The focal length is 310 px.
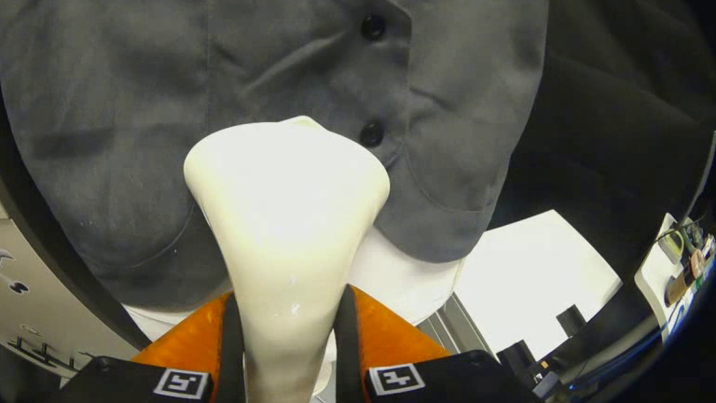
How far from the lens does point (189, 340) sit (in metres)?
0.088

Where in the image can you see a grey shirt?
(133, 58)

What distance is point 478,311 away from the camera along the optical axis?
62.4cm

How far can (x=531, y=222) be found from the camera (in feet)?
2.751

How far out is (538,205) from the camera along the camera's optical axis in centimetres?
103.7

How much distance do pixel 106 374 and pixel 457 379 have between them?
0.324 ft

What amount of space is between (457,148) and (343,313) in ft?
0.463

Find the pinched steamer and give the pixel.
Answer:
(282, 216)

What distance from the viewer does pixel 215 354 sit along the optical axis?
84 mm

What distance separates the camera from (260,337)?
113mm

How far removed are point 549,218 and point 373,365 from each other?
99.3 cm

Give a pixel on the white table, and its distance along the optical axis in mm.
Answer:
(533, 272), 704 mm

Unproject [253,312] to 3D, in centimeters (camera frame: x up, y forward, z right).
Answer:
(-5.5, 11.7, -4.2)

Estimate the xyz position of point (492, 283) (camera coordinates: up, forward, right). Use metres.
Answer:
(-0.229, 0.672, 0.336)

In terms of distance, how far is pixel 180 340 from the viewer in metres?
0.086

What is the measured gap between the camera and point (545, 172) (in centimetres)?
97.9
